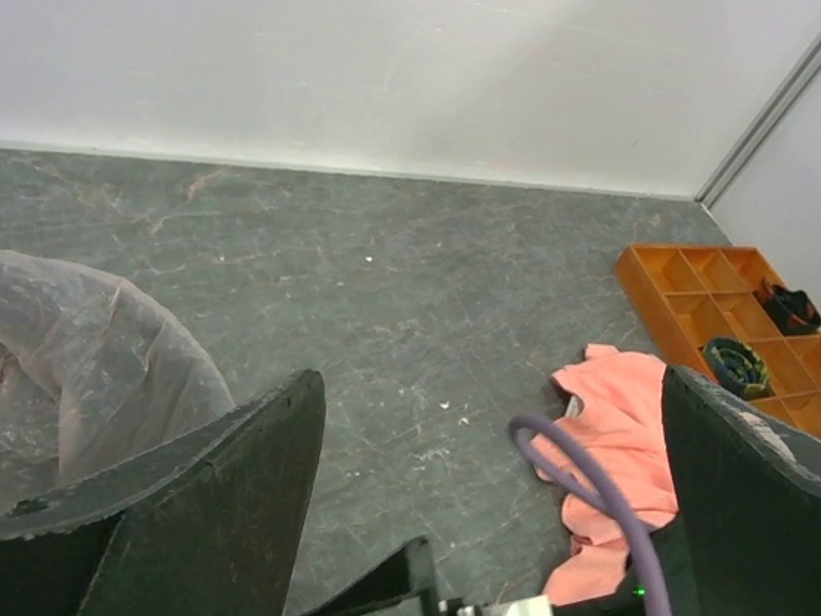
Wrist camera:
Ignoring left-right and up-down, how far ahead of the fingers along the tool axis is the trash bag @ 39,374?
8 cm.

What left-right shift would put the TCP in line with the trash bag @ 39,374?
Left: 20 cm.

